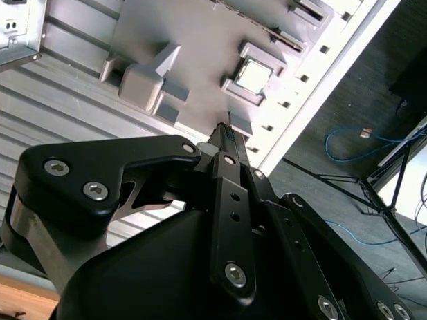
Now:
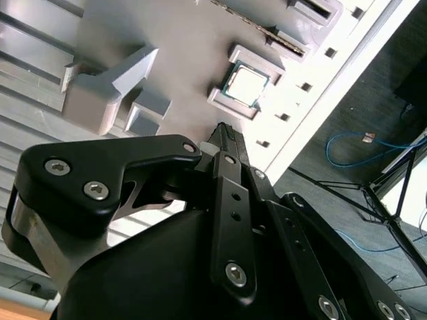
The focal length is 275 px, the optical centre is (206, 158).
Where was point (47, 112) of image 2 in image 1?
[82, 100]
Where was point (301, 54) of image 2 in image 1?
[299, 50]
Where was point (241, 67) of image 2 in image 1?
[249, 61]
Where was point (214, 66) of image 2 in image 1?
[227, 60]
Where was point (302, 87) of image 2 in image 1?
[300, 78]
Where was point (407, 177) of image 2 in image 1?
[402, 170]
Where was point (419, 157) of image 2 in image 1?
[413, 152]
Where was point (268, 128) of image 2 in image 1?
[272, 114]
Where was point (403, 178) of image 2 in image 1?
[398, 172]
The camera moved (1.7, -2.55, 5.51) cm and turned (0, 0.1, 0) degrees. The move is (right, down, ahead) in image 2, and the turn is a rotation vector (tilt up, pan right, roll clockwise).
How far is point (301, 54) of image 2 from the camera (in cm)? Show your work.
Same point in image 1: (299, 50)
Lens distortion: small
Corrected for the turn = (299, 50) rotated by (0, -0.1, 0) degrees = (298, 50)
Shift in y = 50 - 54 = -4 px, too small to triangulate
Estimated depth: about 25.0 cm
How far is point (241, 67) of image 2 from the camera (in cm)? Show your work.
Same point in image 1: (249, 61)
Lens distortion: small
Corrected for the turn = (249, 61) rotated by (0, -0.1, 0) degrees = (249, 61)
Shift in x = 249 - 241 = 8 px, too small to triangulate
Estimated depth: about 26.9 cm
